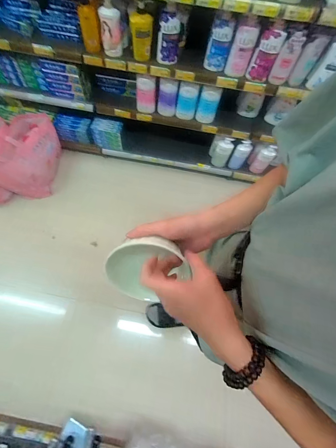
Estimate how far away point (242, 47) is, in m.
0.94
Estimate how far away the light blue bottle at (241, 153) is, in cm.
148.1
